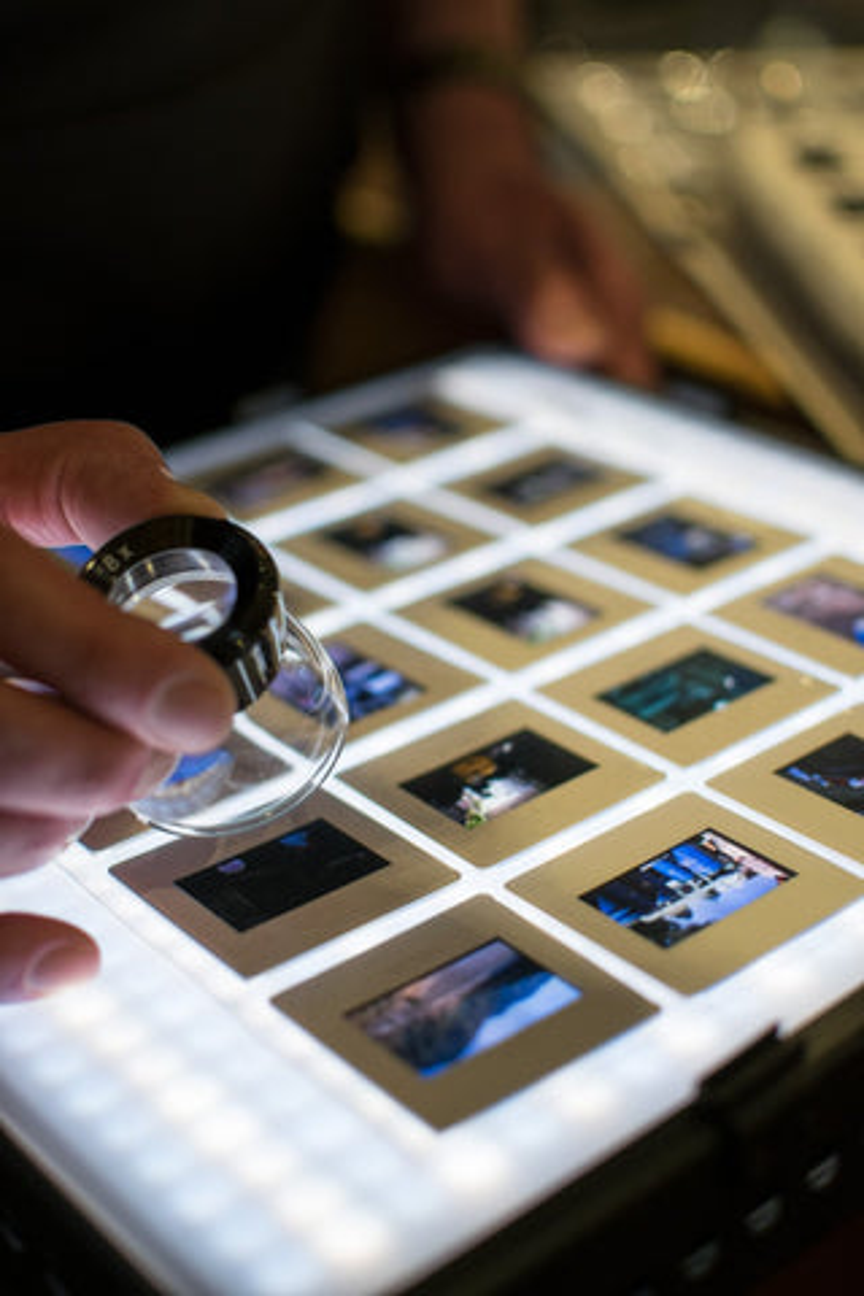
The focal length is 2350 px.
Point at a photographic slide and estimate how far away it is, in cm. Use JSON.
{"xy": [463, 1011], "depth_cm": 41.9}
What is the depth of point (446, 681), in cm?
51.6
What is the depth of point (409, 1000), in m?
0.422
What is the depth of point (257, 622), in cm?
41.4
